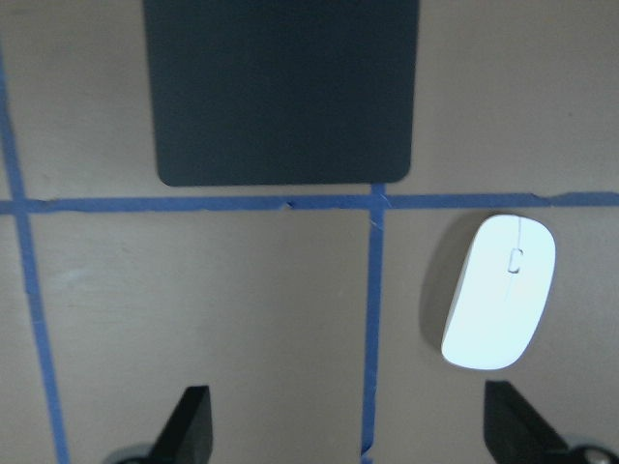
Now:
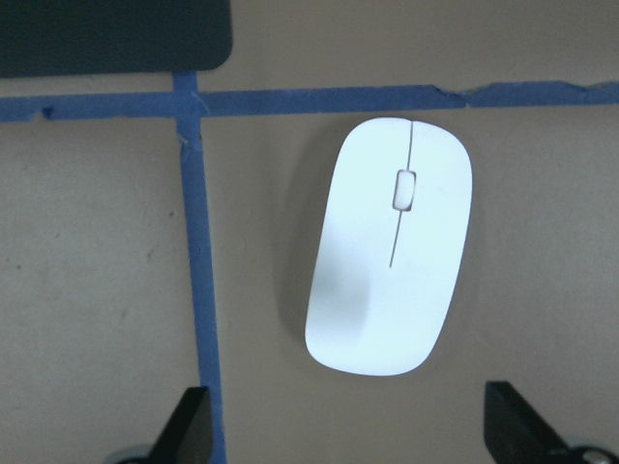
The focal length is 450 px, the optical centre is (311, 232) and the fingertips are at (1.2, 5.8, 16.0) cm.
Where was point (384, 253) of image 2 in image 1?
[500, 297]
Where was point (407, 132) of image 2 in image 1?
[517, 225]
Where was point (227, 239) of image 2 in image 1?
[392, 283]
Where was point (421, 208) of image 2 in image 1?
[524, 271]
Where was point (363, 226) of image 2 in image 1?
[488, 281]
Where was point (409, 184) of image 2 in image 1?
[518, 257]
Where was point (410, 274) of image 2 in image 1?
[513, 309]
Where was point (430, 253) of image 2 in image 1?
[528, 298]
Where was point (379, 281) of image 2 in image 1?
[495, 313]
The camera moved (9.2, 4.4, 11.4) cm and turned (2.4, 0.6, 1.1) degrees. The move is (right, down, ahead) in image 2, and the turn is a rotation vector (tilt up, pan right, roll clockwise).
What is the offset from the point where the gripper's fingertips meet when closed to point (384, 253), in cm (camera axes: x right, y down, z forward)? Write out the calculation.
In image 1: (500, 297)
Lens distortion: small
Without the rotation = (500, 297) rotated by (-2.4, -0.6, -1.1) degrees = (497, 312)
Parallax in x = 497 - 384 = 113 px
Pixels from centre = 497 - 311 = 186 px
Depth = (focal length * move right - pixels from centre * move ahead) / parallax = (450 * 9.2 - 186 * 11.4) / 113 = (4140 - 2120.4) / 113 = 2019.6 / 113 = 17.9 cm
Right of the camera = (x - centre x) * depth / focal length = (384 - 311) * 17.9 / 450 = 2.9 cm
Down from the camera = (y - centre y) * depth / focal length = (253 - 232) * 17.9 / 450 = 0.8 cm
Offset = (right, down, depth) - fingertips = (2.9, 0.8, 17.9) - (1.2, 5.8, 16.0) = (1.7, -5.0, 1.9) cm
Between the fingers? no
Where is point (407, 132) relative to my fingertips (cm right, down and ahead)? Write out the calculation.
In image 1: (517, 225)
Lens distortion: small
Without the rotation = (517, 225) rotated by (-2.4, -0.6, -1.1) degrees = (511, 240)
Parallax in y = 240 - 132 = 108 px
Pixels from centre = 240 - 232 = 8 px
Depth = (focal length * move down - pixels from centre * move ahead) / parallax = (450 * 4.4 - 8 * 11.4) / 108 = (1980 - 91.2) / 108 = 1888.8 / 108 = 17.5 cm
Right of the camera = (x - centre x) * depth / focal length = (407 - 311) * 17.5 / 450 = 3.7 cm
Down from the camera = (y - centre y) * depth / focal length = (132 - 232) * 17.5 / 450 = -3.9 cm
Offset = (right, down, depth) - fingertips = (3.7, -3.9, 17.5) - (1.2, 5.8, 16.0) = (2.5, -9.7, 1.5) cm
Between the fingers? no
